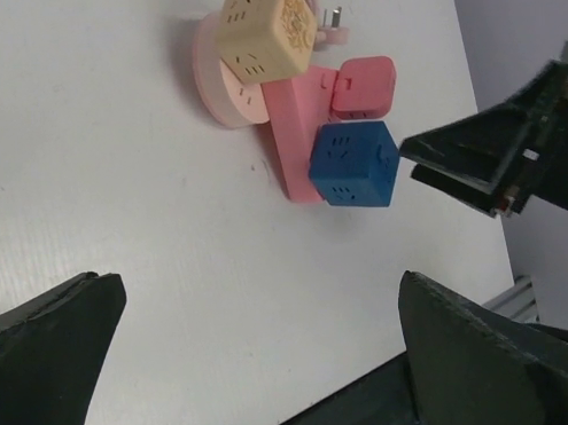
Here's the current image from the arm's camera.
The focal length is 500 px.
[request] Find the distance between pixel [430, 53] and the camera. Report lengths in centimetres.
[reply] 76.2cm
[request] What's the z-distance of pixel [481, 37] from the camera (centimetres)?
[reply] 84.8cm
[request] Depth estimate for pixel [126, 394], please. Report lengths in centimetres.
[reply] 36.3cm
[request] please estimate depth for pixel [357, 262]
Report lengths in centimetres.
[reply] 57.3cm
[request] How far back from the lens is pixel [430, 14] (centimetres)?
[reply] 78.2cm
